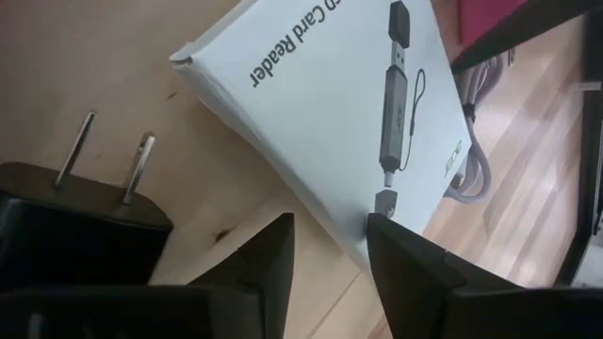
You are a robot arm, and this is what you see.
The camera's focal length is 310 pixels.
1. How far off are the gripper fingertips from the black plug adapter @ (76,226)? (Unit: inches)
3.0
